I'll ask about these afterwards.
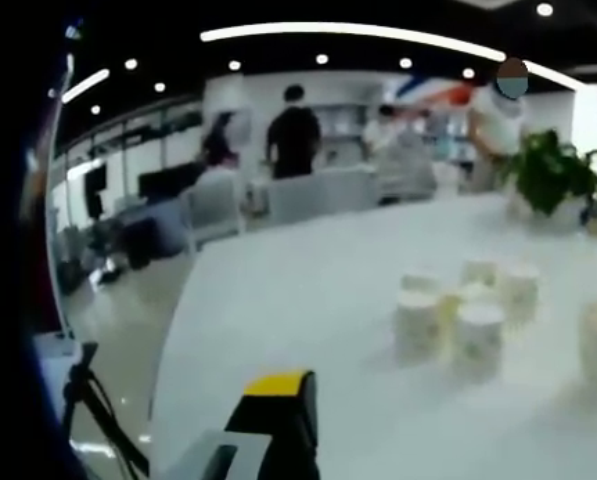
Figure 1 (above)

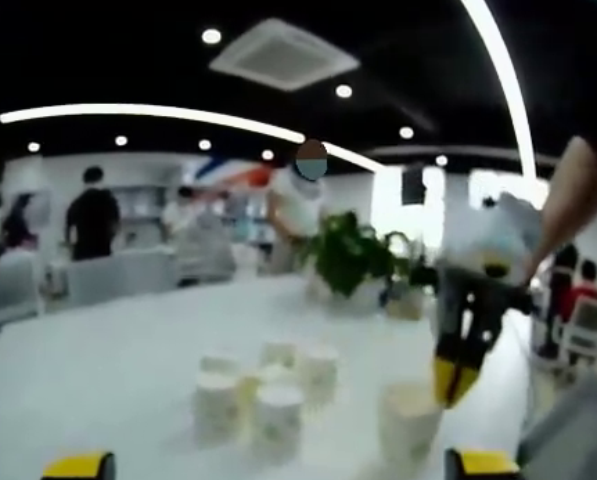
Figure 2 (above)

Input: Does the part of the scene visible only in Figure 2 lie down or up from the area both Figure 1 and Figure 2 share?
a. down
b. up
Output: b
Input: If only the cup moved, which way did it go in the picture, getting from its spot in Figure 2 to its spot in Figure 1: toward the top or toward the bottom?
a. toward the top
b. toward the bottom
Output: a
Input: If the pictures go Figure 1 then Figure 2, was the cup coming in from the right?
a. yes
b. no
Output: a
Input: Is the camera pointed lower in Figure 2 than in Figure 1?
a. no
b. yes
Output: a
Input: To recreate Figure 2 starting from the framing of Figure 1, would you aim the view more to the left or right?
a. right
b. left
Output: a
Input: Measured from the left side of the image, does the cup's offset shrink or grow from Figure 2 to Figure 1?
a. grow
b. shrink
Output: a
